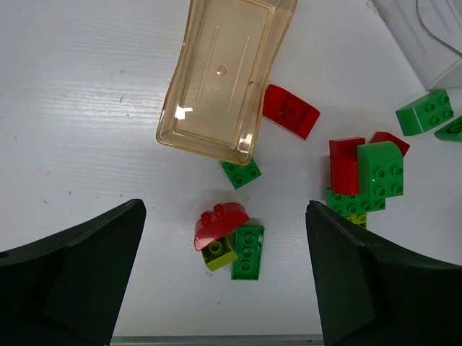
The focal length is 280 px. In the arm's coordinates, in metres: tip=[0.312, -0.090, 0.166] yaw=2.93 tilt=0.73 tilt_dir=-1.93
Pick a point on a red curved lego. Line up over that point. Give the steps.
Red curved lego: pixel (227, 216)
Spot straight below the gripper: (206, 168)
Error right in the picture ≈ 0.019 m
Error up in the picture ≈ -0.045 m
Picture right, in the arm's axes = (cos(yaw), sin(yaw)) = (cos(2.93), sin(2.93)) = (-0.978, 0.210)
Picture up, in the arm's axes = (-sin(yaw), cos(yaw)) = (-0.210, -0.978)
Move = error right × picture right + error up × picture up = 0.019 × (-0.978, 0.210) + (-0.045) × (-0.210, -0.978) = (-0.009, 0.048) m
New position = tip + move = (0.312, -0.090) + (-0.009, 0.048) = (0.303, -0.042) m
Distance to move = √((-0.009)² + 0.048²) = 0.049 m
Already lined up (within 0.02 m)? 0.049 ≥ 0.02, so no
